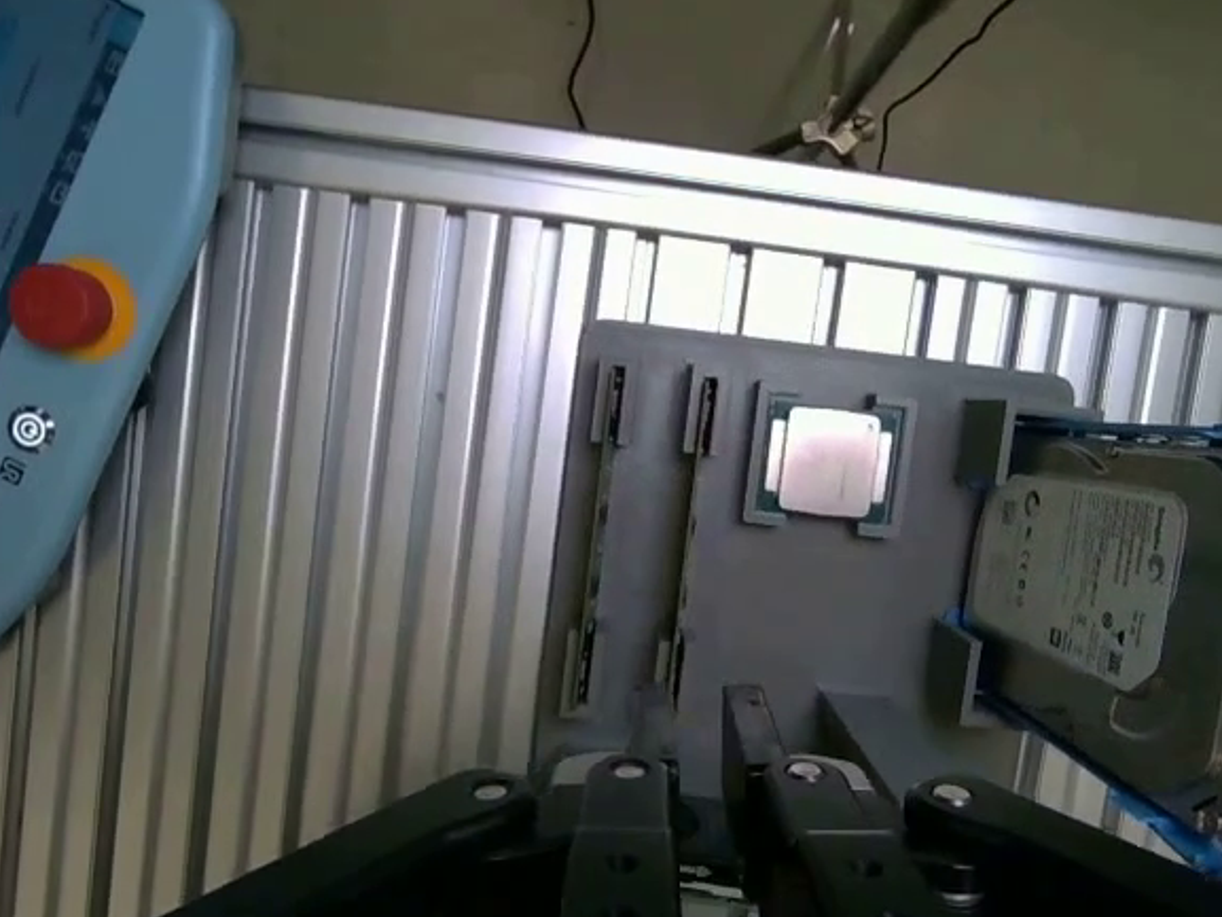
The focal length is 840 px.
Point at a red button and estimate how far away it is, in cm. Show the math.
Pixel: (58, 303)
Edges: (61, 265), (61, 350)
Apparent size = 350 - 265 = 85 px
Physical size ≈ 2.9 cm
Depth = focal length × physical size / apparent size = 840 × 2.9 / 85 = 28.7 cm
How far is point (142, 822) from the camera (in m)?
0.356
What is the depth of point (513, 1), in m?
1.130
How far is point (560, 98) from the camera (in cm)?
113.6
